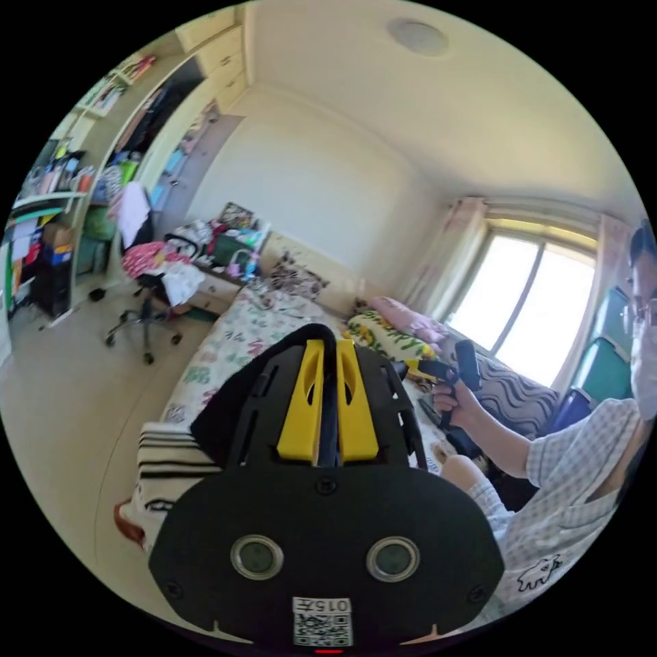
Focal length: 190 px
Find the depth of the spot at (x=393, y=205).
Answer:
8.4 ft
Find the depth of the spot at (x=377, y=259).
Answer:
9.5 ft
Find the depth of the spot at (x=419, y=197).
Answer:
8.3 ft
Find the depth of the spot at (x=377, y=236).
Answer:
9.0 ft
Find the depth of the spot at (x=429, y=286).
Answer:
8.4 ft
Find the depth of the spot at (x=374, y=287).
Answer:
10.0 ft
please estimate depth for the spot at (x=218, y=256)
Answer:
6.6 ft
Could you work out the distance between the spot at (x=419, y=197) and the spot at (x=429, y=286)?
Answer:
5.3 ft
